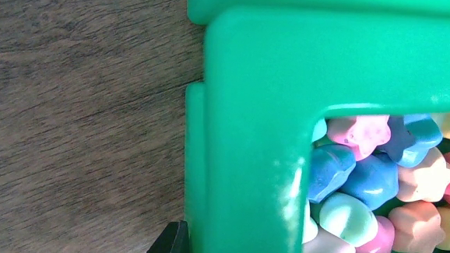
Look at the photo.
In the tool frame, the up-or-down offset from the tool line to the glossy green plastic bin at pixel (356, 40) is 64 millimetres up.
To bring the tool in line with the glossy green plastic bin at pixel (356, 40), nudge it right.
The image puts the glossy green plastic bin at pixel (356, 40) at a depth of 50 millimetres.
